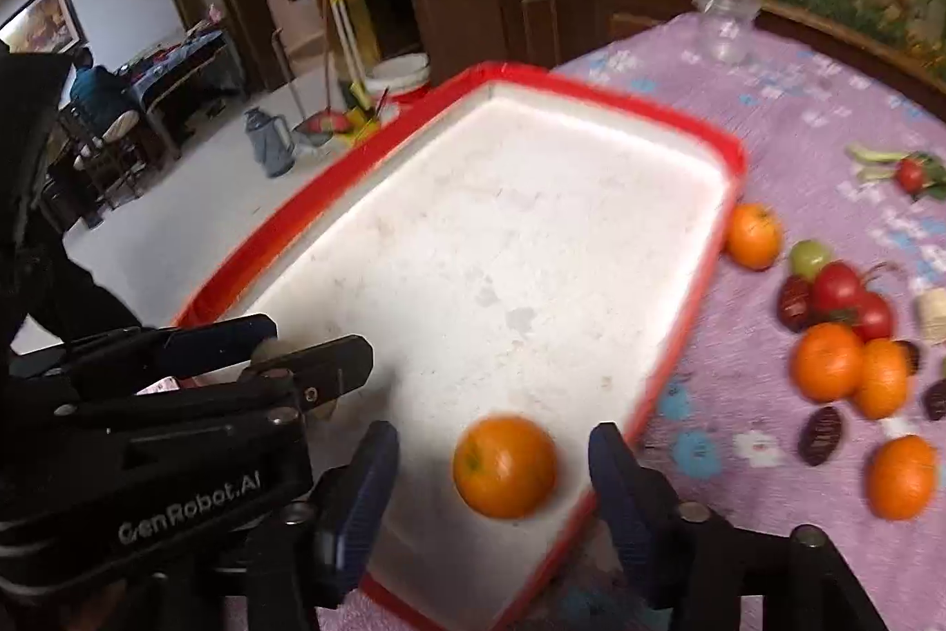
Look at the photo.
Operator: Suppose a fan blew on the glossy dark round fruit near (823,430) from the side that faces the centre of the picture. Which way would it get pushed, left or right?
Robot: right
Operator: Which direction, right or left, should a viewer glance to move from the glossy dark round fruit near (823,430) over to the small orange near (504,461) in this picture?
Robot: left
